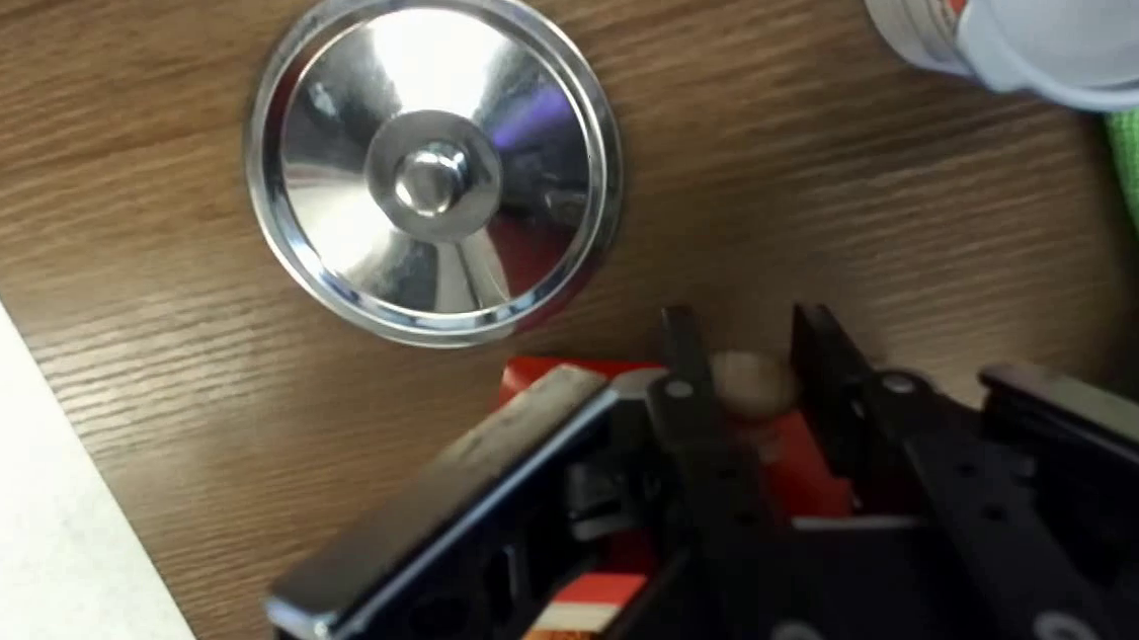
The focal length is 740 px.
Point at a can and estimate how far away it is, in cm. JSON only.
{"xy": [1094, 8], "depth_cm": 13.2}
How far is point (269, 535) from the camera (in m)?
0.246
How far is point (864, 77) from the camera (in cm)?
19.8
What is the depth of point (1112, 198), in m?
0.208
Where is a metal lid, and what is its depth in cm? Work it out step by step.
Pixel: (432, 140)
Edges: (274, 50), (590, 268)
Size in pixels = sqrt((590 - 274)^2 + (268 - 50)^2) = 384 px
Actual size ≈ 10.2 cm
Distance = focal length * actual size / size in pixels = 740 * 10.2 / 384 = 19.7 cm
